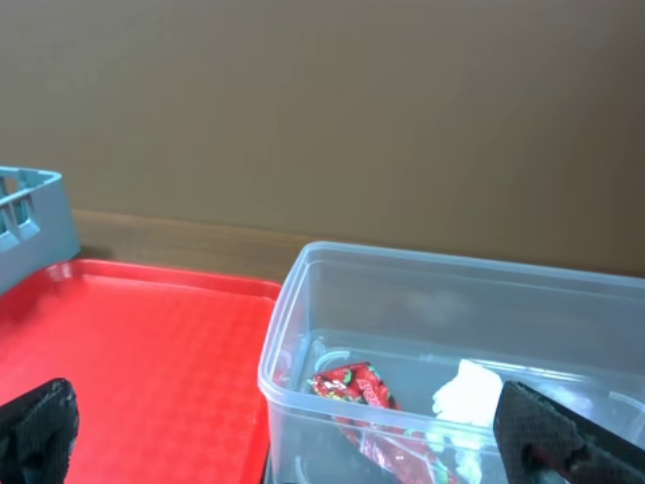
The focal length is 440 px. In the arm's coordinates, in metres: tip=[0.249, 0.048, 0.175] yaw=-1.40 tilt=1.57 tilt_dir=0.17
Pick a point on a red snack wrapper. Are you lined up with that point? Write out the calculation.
Red snack wrapper: at (351, 383)
Going straight down, the gripper lands: below the picture
Offset right in the picture ≈ 0.057 m
Offset up in the picture ≈ 0.193 m
Picture right, in the arm's axes = (cos(yaw), sin(yaw)) = (cos(-1.40), sin(-1.40)) = (0.170, -0.985)
Picture up, in the arm's axes = (-sin(yaw), cos(yaw)) = (0.985, 0.170)
Move = offset right · picture right + offset up · picture up = 0.057 · (0.170, -0.985) + 0.193 · (0.985, 0.170) = (0.200, -0.023) m
Goal = tip + move = (0.249, 0.048) + (0.200, -0.023) = (0.449, 0.025) m
Distance to move = √(0.200² + (-0.023)²) = 0.201 m
Lined up (within 0.02 m)? 0.201 ≥ 0.02, so no
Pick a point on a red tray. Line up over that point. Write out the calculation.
Red tray: at (148, 334)
Going straight down, the gripper lands: below the picture
Offset right in the picture ≈ -0.125 m
Offset up in the picture ≈ 0.263 m
Picture right, in the arm's axes = (cos(yaw), sin(yaw)) = (cos(-1.40), sin(-1.40)) = (0.170, -0.985)
Picture up, in the arm's axes = (-sin(yaw), cos(yaw)) = (0.985, 0.170)
Move = offset right · picture right + offset up · picture up = -0.125 · (0.170, -0.985) + 0.263 · (0.985, 0.170) = (0.238, 0.168) m
Goal = tip + move = (0.249, 0.048) + (0.238, 0.168) = (0.487, 0.216) m
Distance to move = √(0.238² + 0.168²) = 0.291 m
Lined up before the move (within 0.02 m)? 0.291 ≥ 0.02, so no
